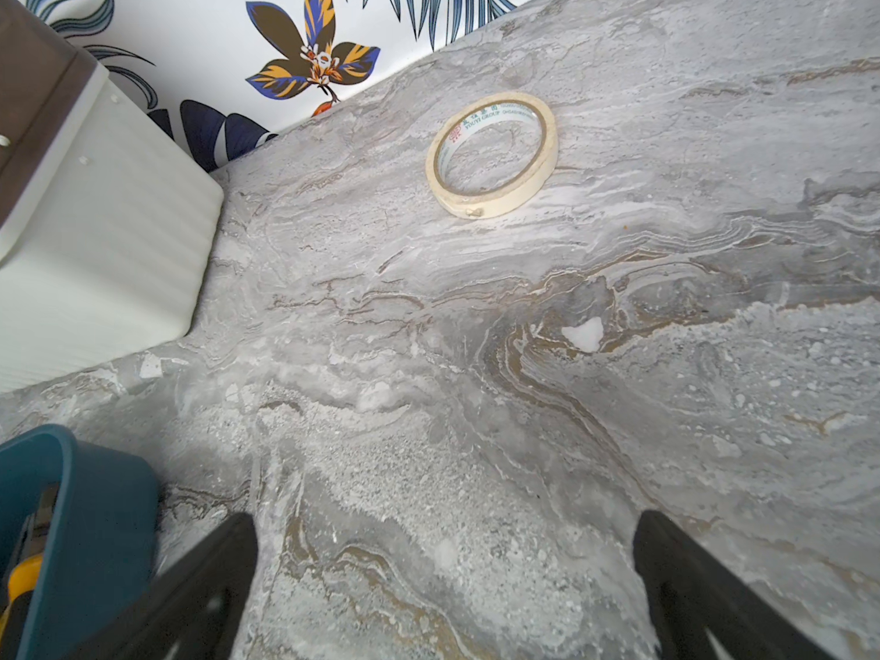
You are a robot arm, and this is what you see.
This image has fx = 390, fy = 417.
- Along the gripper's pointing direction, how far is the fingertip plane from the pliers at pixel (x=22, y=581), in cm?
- 8.1 cm.
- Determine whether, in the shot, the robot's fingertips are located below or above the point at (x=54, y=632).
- Above.
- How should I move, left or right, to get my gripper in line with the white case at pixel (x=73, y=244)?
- Left.
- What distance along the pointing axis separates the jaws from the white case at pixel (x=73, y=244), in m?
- 0.189 m.
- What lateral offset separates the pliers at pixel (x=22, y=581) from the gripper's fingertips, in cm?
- Left: 26.4 cm.
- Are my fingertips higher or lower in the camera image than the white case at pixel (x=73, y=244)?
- Lower.
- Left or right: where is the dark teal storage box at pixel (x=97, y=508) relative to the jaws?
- Left.
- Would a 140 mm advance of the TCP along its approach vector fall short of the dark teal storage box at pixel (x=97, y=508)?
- No.
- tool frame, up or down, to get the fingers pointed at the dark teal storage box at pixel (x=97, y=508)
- Down.
